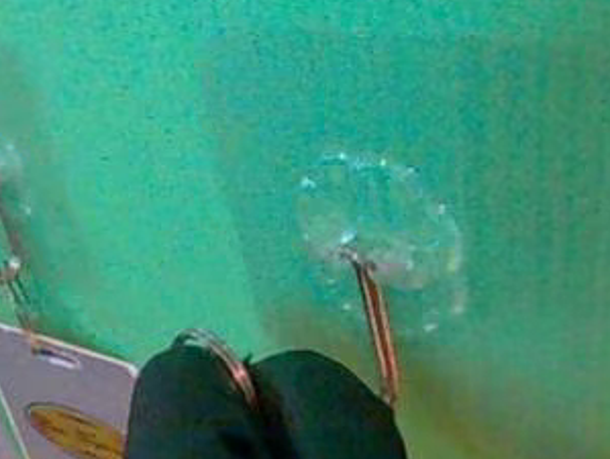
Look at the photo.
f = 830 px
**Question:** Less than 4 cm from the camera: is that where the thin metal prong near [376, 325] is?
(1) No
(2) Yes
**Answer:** 1

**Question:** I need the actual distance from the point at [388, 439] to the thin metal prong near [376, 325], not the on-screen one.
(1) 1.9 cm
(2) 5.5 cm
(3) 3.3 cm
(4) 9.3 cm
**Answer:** 3

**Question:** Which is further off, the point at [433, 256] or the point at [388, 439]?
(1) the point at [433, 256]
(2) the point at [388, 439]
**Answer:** 1

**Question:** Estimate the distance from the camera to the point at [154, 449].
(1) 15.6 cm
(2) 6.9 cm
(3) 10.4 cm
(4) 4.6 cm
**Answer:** 2

